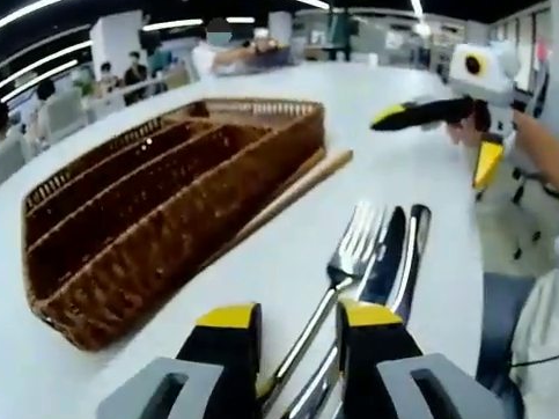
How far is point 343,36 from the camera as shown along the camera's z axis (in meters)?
1.404

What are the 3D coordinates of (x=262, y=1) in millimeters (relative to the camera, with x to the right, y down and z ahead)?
(-381, -3957, 3438)

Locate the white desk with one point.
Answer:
(102,377)

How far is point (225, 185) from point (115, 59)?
4.218m

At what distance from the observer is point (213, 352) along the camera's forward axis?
73 mm

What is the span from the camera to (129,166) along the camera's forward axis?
0.253 m

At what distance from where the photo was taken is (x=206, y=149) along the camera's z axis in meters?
0.252

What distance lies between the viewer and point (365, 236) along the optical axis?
6.83 inches

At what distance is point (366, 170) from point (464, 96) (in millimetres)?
158

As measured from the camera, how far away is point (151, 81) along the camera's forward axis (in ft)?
8.100

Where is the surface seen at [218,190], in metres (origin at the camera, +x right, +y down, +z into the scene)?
(-0.043, -0.013, 0.169)

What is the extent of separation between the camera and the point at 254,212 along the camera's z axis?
20.7 cm

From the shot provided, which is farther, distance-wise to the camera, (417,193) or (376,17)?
(376,17)

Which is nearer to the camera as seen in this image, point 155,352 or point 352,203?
point 155,352

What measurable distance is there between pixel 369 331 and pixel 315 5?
534.6cm

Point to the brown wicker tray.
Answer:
(166,198)

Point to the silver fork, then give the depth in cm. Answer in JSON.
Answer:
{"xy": [339, 273], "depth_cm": 14.9}

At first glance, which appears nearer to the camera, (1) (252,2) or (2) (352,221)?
(2) (352,221)

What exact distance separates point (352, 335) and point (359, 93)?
625 millimetres

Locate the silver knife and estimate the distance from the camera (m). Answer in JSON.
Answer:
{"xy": [389, 256], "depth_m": 0.154}

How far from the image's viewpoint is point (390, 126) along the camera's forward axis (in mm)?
241
